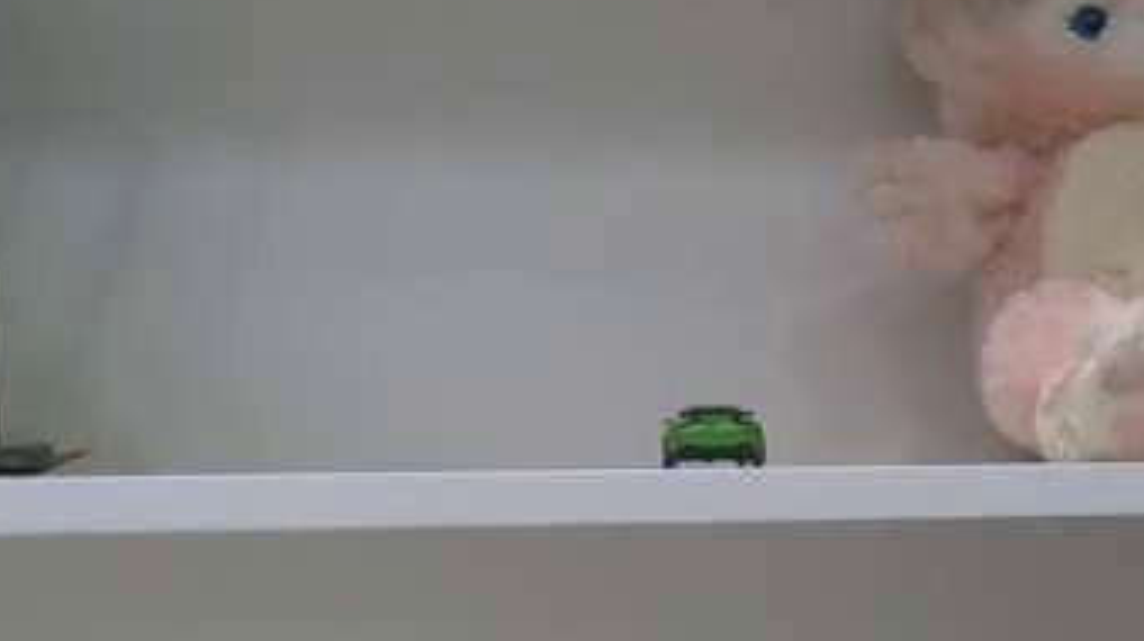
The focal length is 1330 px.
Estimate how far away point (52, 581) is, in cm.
65.3
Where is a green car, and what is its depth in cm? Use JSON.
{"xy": [713, 436], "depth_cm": 51.0}
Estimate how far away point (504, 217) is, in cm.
66.9
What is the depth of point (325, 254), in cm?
66.1
